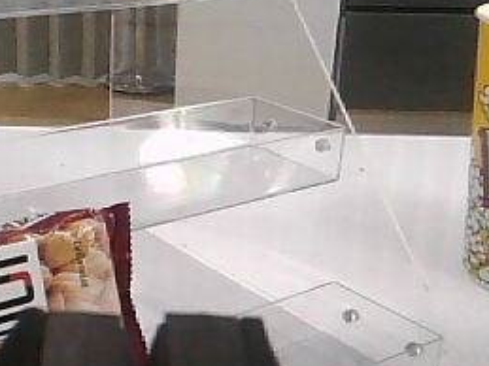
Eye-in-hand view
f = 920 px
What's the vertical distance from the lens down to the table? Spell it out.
Twenty-seven centimetres.

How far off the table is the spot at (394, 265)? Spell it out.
Zero centimetres.

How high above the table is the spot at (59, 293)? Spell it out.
Ten centimetres.

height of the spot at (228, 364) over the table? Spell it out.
Twenty-two centimetres.

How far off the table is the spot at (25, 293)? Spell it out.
Eleven centimetres.

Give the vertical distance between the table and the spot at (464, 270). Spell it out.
Zero centimetres.

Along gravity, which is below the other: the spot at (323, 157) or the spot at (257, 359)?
The spot at (323, 157).

